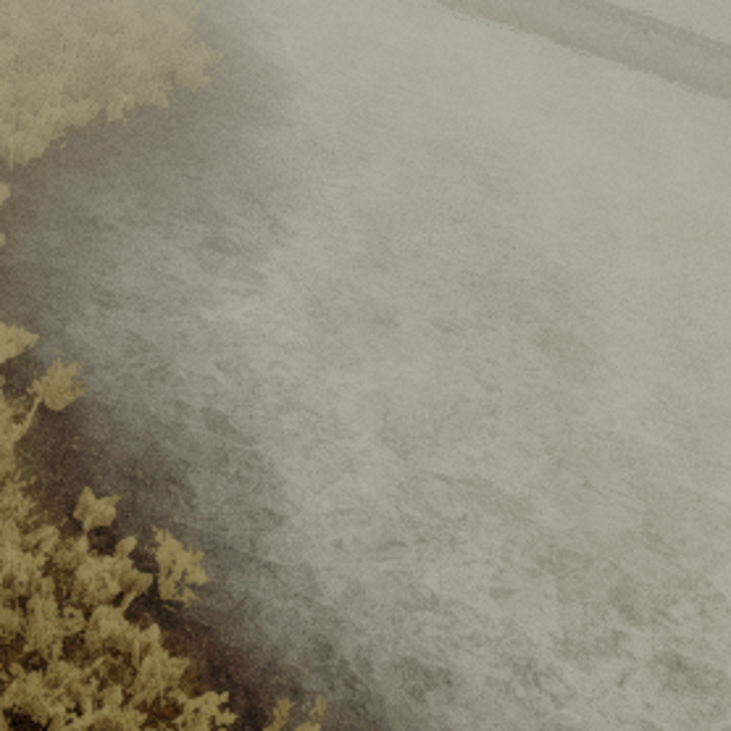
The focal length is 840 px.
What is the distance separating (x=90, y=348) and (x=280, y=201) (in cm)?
509

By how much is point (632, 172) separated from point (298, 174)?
1078 cm

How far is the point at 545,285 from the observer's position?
14.5 m

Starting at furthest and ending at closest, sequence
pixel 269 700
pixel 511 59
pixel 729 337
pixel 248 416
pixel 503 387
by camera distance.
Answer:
pixel 511 59 → pixel 729 337 → pixel 503 387 → pixel 248 416 → pixel 269 700

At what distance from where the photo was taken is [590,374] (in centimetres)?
1282

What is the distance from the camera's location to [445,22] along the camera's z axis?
86.7 ft

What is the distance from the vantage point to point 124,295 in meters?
9.58

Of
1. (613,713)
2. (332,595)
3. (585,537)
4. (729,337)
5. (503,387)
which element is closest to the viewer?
(332,595)

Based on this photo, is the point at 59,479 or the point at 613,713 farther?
the point at 613,713

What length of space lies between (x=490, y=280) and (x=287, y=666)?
828cm

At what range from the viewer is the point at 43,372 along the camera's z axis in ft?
26.5

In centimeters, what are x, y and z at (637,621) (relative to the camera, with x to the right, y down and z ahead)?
(265, 257, 929)

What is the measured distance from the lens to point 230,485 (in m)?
8.09

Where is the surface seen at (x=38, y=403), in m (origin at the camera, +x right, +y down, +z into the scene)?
(-3.16, 0.37, 7.71)

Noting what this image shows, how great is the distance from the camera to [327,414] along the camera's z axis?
31.5 ft

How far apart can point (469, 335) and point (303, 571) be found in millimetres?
5433

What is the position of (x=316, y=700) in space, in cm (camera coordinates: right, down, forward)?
(-43, 260, 676)

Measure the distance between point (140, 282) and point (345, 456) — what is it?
3.25 meters

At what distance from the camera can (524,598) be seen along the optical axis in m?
8.80

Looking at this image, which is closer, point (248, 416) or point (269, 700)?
point (269, 700)

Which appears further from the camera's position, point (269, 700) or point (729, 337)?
point (729, 337)

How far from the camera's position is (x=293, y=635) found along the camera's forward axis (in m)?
7.13

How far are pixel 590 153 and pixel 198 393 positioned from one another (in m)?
15.3
